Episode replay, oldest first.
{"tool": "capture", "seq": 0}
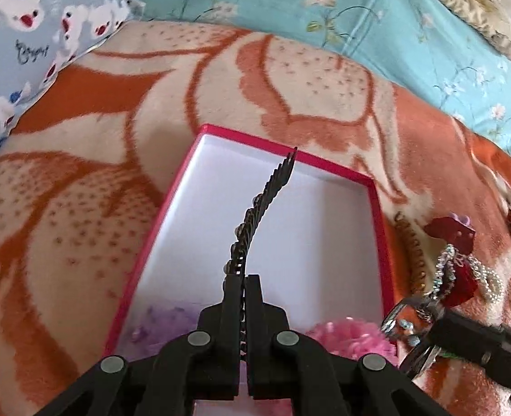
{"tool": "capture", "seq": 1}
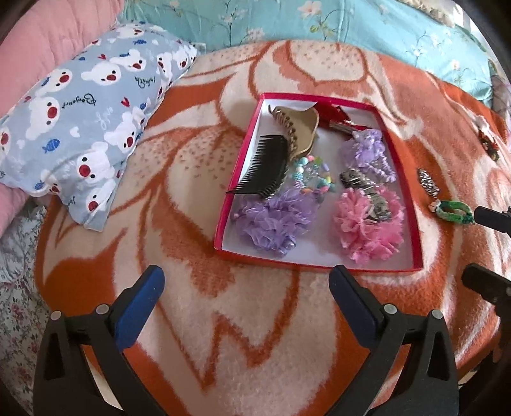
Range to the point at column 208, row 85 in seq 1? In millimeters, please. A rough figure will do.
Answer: 383
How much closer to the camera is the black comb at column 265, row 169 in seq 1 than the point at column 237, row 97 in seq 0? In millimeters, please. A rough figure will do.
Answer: 133
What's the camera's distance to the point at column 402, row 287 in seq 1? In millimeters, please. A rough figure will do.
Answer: 147
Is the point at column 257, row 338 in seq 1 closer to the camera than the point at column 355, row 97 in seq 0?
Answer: Yes.
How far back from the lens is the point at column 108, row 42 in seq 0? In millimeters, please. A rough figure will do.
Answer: 368
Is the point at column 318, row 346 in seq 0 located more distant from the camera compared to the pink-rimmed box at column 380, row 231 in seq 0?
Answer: No.
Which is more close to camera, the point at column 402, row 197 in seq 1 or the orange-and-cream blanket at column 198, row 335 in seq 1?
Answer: orange-and-cream blanket at column 198, row 335 in seq 1
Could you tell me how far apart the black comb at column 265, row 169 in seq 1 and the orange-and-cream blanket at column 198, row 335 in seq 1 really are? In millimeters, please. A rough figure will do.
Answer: 195
